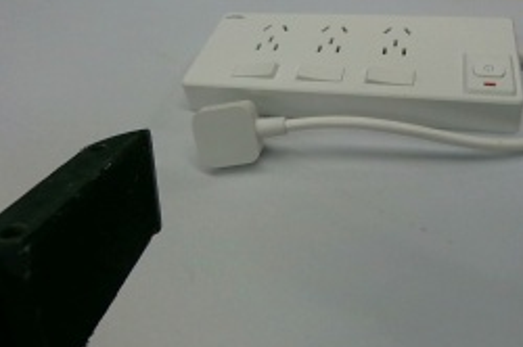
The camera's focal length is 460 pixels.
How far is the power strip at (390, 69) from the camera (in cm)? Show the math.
Actual span ≈ 21.0 cm
Edge pixels: (198, 59), (520, 76)
Span in the image = √((520 - 198)² + (76 - 59)²) = 322 px
Depth = focal length × actual span / span in the image = 460 × 21.0 / 322 = 30.0 cm
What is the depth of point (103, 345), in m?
0.204
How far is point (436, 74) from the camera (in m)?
0.276
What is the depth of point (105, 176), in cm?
7.5
